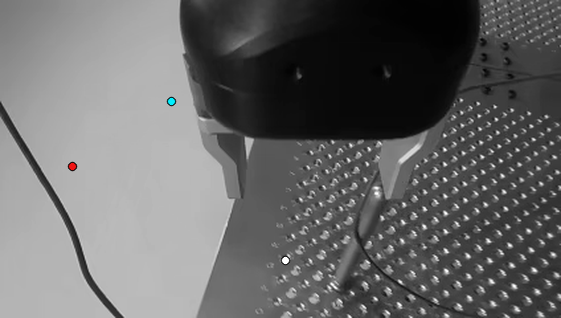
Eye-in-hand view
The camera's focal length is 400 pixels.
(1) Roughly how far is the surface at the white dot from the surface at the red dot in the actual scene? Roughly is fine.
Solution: 259mm.
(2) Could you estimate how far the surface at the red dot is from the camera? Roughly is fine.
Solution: 440mm.
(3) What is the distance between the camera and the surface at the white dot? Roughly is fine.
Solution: 364mm.
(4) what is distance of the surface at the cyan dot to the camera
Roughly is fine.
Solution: 499mm.
